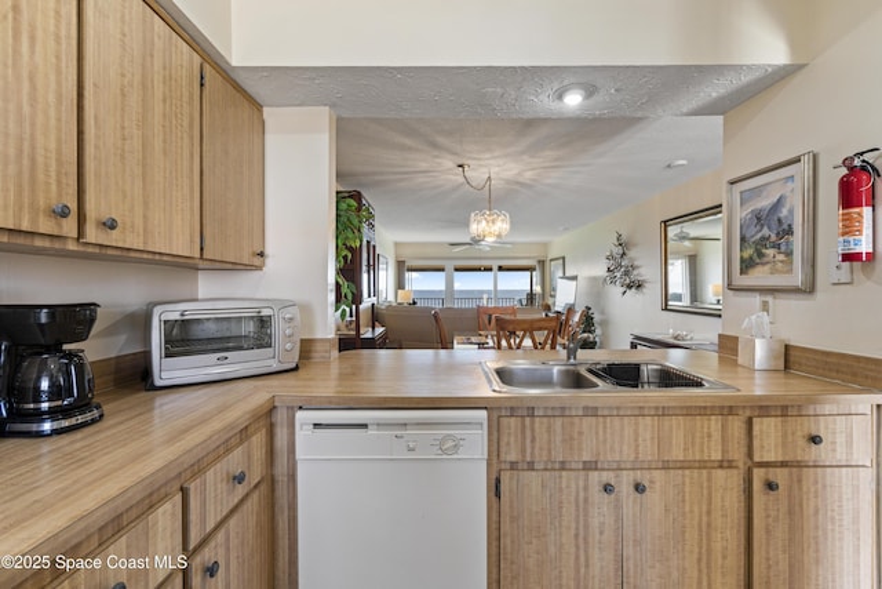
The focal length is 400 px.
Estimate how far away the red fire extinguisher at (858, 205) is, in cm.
132.6
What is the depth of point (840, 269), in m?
1.44
